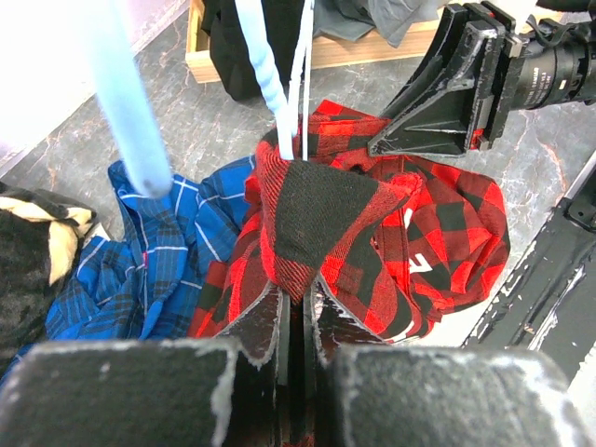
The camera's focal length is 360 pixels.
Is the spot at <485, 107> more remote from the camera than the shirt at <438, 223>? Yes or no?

no

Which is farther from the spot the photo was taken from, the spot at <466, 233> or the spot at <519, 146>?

spot at <519, 146>

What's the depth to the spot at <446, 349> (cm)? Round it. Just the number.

3

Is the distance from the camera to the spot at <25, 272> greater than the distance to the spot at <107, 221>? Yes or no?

no

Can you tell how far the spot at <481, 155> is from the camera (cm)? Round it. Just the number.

51

